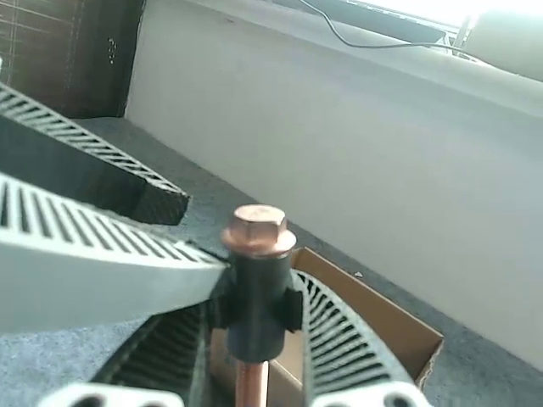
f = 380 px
**At what distance from the camera does the black sleeve near column 259, row 292 appear? Measure in m. Leave out the unit.**
0.102

**Which is at less depth: the spot at column 224, row 42 or the spot at column 433, row 58?**
spot at column 433, row 58

**How far away from the viewer does the spot at column 277, row 366 sit? Measure in m. Leave out the unit.**
0.238

**does the spot at column 123, row 209 sit closer to the lens than the spot at column 52, row 371 does**
Yes

**does the spot at column 250, row 23 sit further than 0.38 m away from the lens**
Yes

**Distance between the spot at column 519, row 343 and the black sleeve near column 259, row 292 please
Measure in m. Leave out the unit.**
0.431

**Camera-to-spot at column 519, row 343 range? Measure in m. Leave out the unit.**
0.417

**Between the spot at column 52, row 371 and the spot at column 123, row 209, how far is it? Measure in m. Leave out the unit.**
0.186

